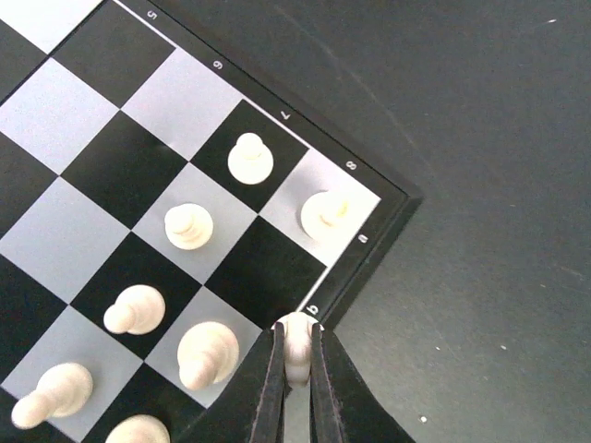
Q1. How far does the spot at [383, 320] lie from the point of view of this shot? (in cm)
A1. It's roughly 14.7 cm from the lens.

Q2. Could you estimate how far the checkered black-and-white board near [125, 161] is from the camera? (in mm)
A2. Looks like 128 mm.

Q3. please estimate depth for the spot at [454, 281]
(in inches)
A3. Roughly 6.0 in from the viewpoint.

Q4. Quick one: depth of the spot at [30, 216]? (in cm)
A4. Roughly 12.2 cm.

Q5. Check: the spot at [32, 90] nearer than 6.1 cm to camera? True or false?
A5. false

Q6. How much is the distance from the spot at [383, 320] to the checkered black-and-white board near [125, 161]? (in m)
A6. My estimate is 0.116 m.

